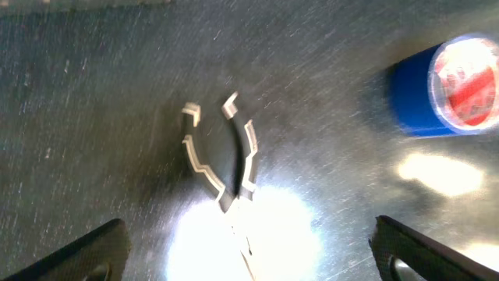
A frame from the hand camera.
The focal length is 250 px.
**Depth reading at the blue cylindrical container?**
about 233 mm

